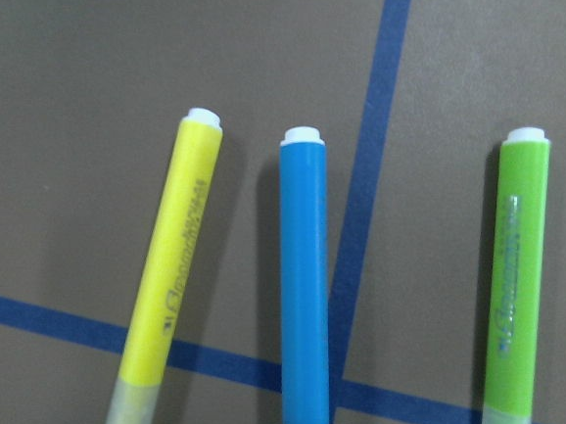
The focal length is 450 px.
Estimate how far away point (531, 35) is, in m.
0.18
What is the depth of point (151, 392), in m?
0.16
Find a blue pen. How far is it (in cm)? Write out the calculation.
Pixel: (302, 150)
Endpoints: (281, 285), (326, 285)
Apparent span = 326 - 281 = 45 px
Actual span: about 1.5 cm
Distance from the camera = focal length * actual span / apparent span = 450 * 1.5 / 45 = 15.0 cm
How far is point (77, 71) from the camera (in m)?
0.19
